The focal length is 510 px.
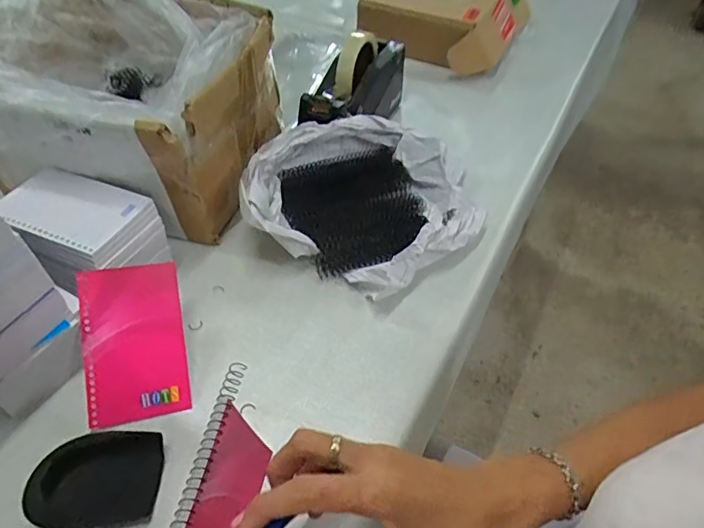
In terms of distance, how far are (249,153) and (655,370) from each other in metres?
1.422

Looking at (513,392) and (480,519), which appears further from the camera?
(513,392)

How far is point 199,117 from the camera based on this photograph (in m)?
0.481

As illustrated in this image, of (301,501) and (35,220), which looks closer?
(301,501)

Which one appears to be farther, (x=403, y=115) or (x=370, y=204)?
(x=403, y=115)

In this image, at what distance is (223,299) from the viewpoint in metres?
0.521

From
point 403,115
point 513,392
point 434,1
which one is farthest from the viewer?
point 513,392

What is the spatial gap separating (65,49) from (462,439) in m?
1.152

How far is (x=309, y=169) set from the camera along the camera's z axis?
0.617 m

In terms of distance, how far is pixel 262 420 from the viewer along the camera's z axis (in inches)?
16.76

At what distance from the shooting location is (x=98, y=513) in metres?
0.358

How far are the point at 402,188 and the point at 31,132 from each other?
39.8 cm

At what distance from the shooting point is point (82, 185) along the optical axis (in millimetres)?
513

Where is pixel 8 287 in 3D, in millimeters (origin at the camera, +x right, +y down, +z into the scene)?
(-256, 18, 382)

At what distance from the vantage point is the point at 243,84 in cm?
55.3

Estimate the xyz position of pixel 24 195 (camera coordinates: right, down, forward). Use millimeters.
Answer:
(-323, -67, 504)

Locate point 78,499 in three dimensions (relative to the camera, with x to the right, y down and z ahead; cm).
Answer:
(-19.2, 16.6, 35.9)

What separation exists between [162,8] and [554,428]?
1.275 meters

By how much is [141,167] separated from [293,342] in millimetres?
225

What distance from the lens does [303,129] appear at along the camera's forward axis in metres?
0.586

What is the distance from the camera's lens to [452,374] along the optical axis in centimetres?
48.6

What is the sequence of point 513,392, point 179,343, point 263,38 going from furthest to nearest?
point 513,392 > point 263,38 > point 179,343

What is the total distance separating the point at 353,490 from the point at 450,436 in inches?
42.79
